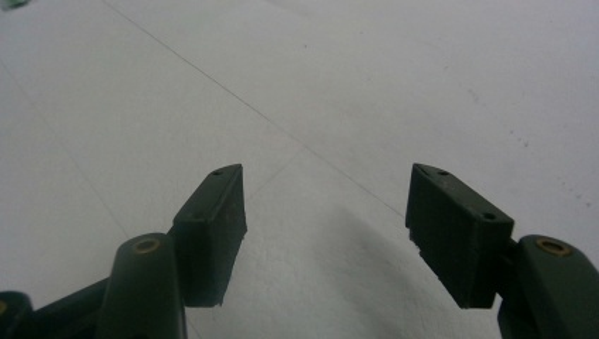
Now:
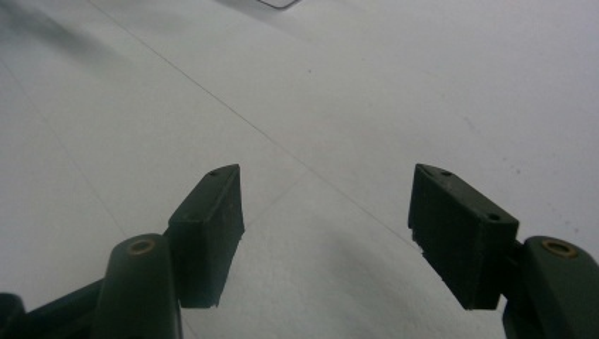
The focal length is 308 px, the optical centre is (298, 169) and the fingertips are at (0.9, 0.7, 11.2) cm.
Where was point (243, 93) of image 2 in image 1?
[236, 71]
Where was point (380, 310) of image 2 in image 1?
[379, 289]
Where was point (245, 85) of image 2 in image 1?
[237, 62]
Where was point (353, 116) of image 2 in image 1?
[351, 91]
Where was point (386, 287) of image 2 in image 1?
[385, 266]
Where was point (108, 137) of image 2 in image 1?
[97, 118]
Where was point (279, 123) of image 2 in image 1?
[273, 100]
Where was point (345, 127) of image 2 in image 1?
[342, 103]
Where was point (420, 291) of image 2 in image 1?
[421, 270]
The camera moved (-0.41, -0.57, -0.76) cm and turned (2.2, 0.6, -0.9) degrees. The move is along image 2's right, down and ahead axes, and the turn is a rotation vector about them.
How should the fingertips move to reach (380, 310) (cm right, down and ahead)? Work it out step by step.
Match in image 1: (379, 289)
Lens distortion: small
Without the rotation = (379, 289) rotated by (-2.2, -0.6, 0.9) degrees = (375, 304)
Parallax in y = 304 - 310 = -6 px, too small to triangulate
Estimated depth: about 12.8 cm
Right of the camera = (x - centre x) * depth / focal length = (380 - 298) * 12.8 / 308 = 3.4 cm
Down from the camera = (y - centre y) * depth / focal length = (310 - 169) * 12.8 / 308 = 5.9 cm
From the fingertips = (right, down, depth) - fingertips = (3.4, 5.9, 12.8) - (0.9, 0.7, 11.2) = (2.5, 5.2, 1.6) cm
Between the fingers? no
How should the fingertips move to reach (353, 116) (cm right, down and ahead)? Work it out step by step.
Match in image 1: (351, 91)
Lens distortion: small
Without the rotation = (351, 91) rotated by (-2.2, -0.6, 0.9) degrees = (348, 104)
Parallax in y = 104 - 116 = -12 px
Pixels from centre = 104 - 169 = -65 px
Depth = (focal length * move down - pixels from centre * move ahead) / parallax = (308 * (-0.57) - (-65) * (-0.76)) / (-12) = (-175.56 - 49.4) / (-12) = -224.96 / (-12) = 18.7 cm
Right of the camera = (x - centre x) * depth / focal length = (353 - 298) * 18.7 / 308 = 3.3 cm
Down from the camera = (y - centre y) * depth / focal length = (116 - 169) * 18.7 / 308 = -3.2 cm
From the fingertips = (right, down, depth) - fingertips = (3.3, -3.2, 18.7) - (0.9, 0.7, 11.2) = (2.4, -3.9, 7.5) cm
Between the fingers? no
